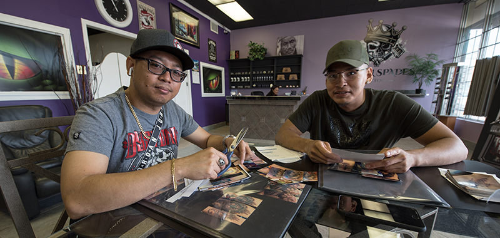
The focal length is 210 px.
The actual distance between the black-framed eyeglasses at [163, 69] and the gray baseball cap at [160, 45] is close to sixty-nine millimetres.
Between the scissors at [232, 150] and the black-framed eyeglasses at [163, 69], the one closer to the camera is the scissors.
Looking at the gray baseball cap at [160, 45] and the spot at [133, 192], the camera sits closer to the spot at [133, 192].
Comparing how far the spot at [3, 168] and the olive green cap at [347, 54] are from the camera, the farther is the olive green cap at [347, 54].
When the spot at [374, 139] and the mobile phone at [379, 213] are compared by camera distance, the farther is the spot at [374, 139].
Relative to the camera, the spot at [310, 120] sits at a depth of nine hundred thirty-three millimetres.
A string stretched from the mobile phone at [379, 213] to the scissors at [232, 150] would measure three hundred thirty millimetres.
